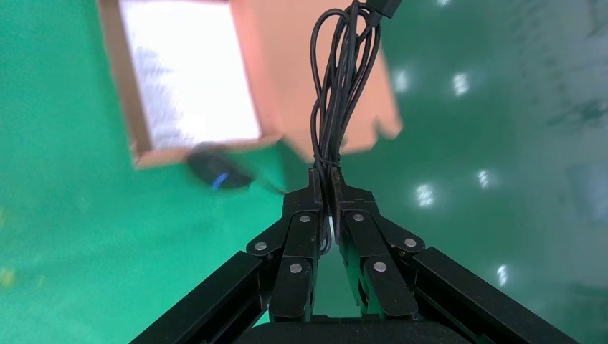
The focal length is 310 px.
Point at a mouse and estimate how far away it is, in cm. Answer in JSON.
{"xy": [215, 170], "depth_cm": 39.3}
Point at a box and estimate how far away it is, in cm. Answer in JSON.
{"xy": [136, 122], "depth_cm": 35.0}
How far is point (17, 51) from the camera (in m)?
0.305
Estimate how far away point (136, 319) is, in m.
0.332
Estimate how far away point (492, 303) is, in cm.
7.6
